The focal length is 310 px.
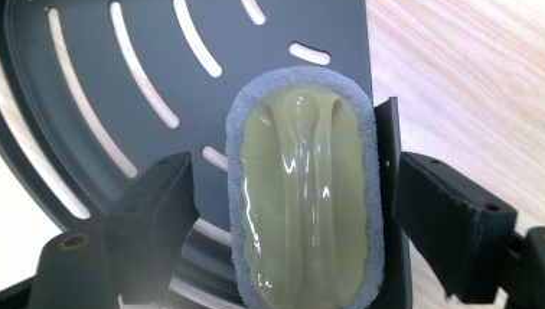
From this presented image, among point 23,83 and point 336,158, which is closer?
point 336,158

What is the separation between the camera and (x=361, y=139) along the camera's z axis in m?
0.157

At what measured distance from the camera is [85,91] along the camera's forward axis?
0.631 feet

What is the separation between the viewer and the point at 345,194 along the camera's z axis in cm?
15.0

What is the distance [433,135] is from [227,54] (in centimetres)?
13.2

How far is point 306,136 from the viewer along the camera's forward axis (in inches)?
5.13

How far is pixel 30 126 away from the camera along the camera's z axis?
0.184 m

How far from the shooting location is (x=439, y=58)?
0.184 metres

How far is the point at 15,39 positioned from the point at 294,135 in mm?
192

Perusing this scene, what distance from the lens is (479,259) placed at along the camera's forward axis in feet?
0.226

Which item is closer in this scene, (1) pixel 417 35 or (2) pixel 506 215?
(2) pixel 506 215

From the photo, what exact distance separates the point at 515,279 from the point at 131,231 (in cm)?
8.2

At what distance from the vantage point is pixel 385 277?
0.572ft

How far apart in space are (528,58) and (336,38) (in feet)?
0.364

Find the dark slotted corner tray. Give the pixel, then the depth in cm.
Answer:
[107, 68], 19.1 cm

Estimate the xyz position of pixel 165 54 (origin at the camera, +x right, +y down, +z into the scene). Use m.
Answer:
(-0.066, -0.061, 0.190)

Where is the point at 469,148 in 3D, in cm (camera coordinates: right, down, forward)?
(11.6, -0.4, 18.5)

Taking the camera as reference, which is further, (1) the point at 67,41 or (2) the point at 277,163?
(1) the point at 67,41
